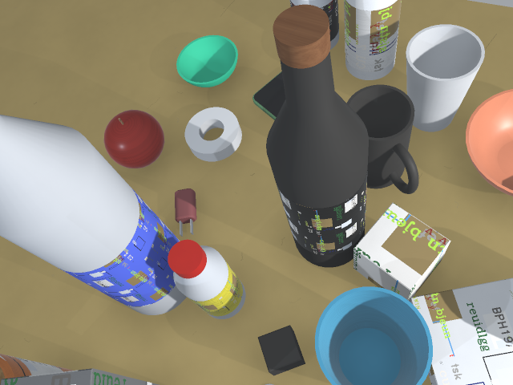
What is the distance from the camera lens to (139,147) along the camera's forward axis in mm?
550

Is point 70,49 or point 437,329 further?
point 70,49

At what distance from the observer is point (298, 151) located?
1.050ft

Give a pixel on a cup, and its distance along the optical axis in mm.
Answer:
(373, 339), 454 mm

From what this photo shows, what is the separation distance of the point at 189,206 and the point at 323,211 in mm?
215

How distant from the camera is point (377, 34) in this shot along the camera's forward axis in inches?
20.80

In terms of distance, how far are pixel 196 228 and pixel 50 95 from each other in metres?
0.33

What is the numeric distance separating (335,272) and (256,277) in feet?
0.28

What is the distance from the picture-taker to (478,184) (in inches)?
20.04

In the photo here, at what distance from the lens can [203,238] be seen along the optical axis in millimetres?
540

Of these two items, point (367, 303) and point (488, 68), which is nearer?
point (367, 303)

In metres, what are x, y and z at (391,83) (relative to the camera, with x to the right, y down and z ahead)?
(0.168, -0.135, 0.588)

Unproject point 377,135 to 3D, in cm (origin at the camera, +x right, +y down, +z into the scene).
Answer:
(13.9, -6.5, 54.6)

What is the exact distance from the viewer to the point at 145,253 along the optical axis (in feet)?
1.33

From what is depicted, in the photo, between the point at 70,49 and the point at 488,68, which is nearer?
the point at 488,68

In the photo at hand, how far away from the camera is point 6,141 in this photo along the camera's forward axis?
277mm

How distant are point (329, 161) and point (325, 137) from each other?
2.0 cm

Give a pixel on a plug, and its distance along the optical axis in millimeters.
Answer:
(185, 208), 542 millimeters

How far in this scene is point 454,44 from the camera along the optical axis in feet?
1.62
